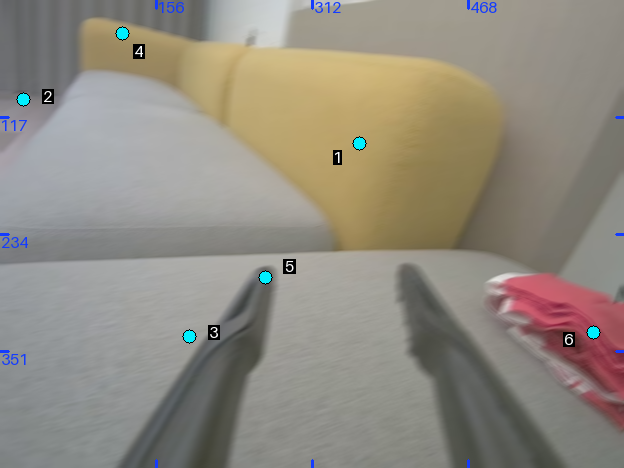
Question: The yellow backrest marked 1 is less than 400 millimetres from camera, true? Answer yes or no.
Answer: No

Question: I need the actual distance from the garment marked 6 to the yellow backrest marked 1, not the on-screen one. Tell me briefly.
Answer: Roughly 505 millimetres in a straight line.

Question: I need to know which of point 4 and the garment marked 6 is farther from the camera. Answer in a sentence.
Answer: Point 4 is farther.

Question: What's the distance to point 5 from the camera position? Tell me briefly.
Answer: 99 millimetres or so.

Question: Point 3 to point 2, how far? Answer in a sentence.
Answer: The distance is about 3294 millimetres.

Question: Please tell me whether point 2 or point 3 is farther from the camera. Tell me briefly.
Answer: Point 2, by depth.

